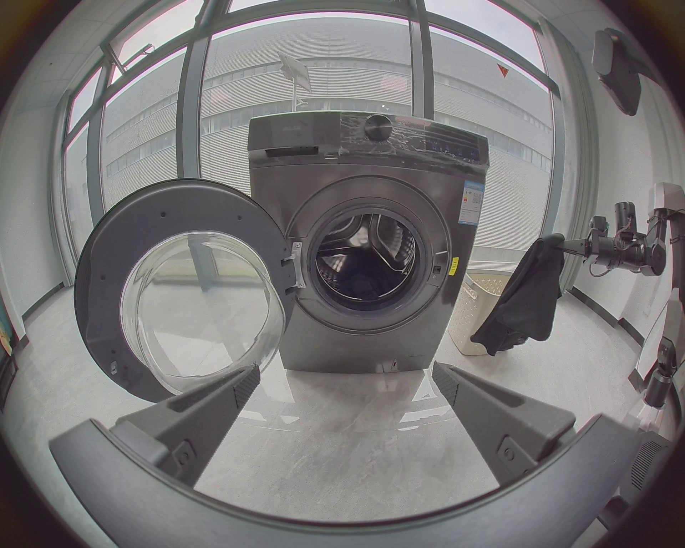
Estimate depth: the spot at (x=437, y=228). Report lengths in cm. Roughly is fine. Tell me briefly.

Roughly 44 cm.

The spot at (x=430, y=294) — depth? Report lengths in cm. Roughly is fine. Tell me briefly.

It's roughly 52 cm from the lens.

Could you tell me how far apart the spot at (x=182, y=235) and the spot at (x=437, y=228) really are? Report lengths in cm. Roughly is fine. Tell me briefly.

About 54 cm apart.

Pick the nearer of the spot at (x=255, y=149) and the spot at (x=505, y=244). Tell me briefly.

The spot at (x=255, y=149), I think.

